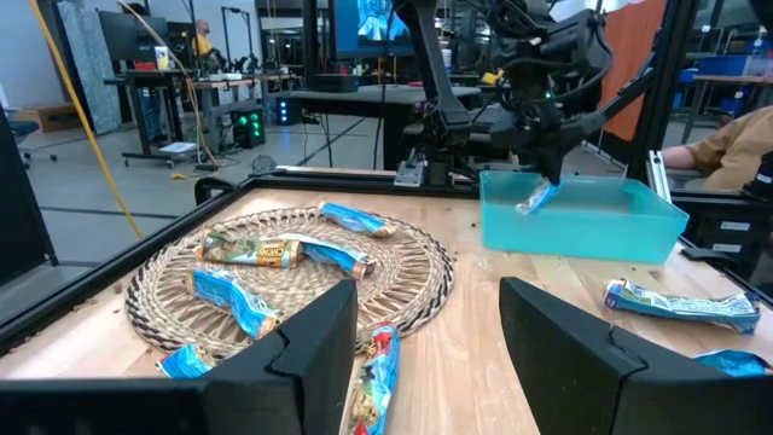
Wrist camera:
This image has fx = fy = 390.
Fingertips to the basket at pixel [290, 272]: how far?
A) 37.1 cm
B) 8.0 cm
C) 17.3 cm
A) 37.1 cm
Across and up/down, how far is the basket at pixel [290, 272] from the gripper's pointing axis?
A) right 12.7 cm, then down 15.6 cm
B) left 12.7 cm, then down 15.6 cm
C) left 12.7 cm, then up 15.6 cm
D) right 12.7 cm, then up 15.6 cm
B) left 12.7 cm, then down 15.6 cm
